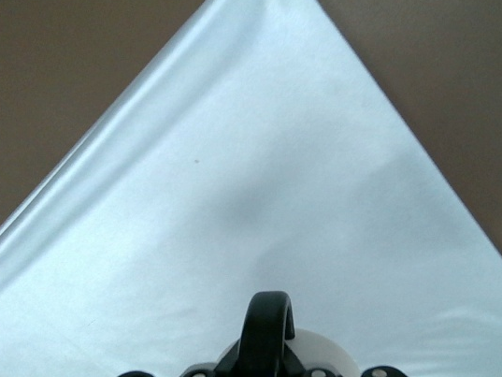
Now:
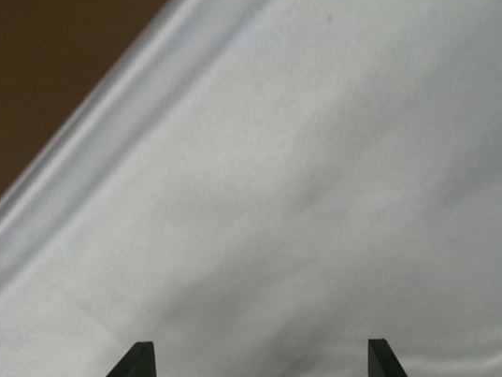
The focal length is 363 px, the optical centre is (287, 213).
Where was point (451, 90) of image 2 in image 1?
[277, 229]
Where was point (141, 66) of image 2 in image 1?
[66, 183]
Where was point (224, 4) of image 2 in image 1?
[118, 152]
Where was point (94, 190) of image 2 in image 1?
[43, 253]
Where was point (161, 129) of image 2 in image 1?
[83, 224]
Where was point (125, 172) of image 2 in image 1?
[62, 246]
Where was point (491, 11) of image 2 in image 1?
[303, 184]
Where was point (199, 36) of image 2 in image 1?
[103, 170]
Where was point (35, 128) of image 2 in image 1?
out of view
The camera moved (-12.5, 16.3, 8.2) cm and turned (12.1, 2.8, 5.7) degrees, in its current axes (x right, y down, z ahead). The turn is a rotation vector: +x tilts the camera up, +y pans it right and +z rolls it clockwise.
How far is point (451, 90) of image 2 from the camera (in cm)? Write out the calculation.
In image 1: (277, 229)
Lens distortion: small
With the camera's turn undone = (277, 229) rotated by (-12.1, -2.8, -5.7) degrees = (264, 310)
Disparity in y = 310 - 90 = 220 px
Pixels from centre = 310 - 213 = 97 px
Depth = (focal length × move down - pixels from centre × move ahead) / disparity = (363 × 16.3 - 97 × 8.2) / 220 = (5916.9 - 795.4) / 220 = 5121.5 / 220 = 23.3 cm
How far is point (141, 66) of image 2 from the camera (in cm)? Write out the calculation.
In image 1: (66, 183)
Lens distortion: small
With the camera's turn undone = (66, 183) rotated by (-12.1, -2.8, -5.7) degrees = (40, 284)
Disparity in y = 284 - 66 = 218 px
Pixels from centre = 284 - 213 = 71 px
Depth = (focal length × move down - pixels from centre × move ahead) / disparity = (363 × 16.3 - 71 × 8.2) / 218 = (5916.9 - 582.2) / 218 = 5334.7 / 218 = 24.5 cm
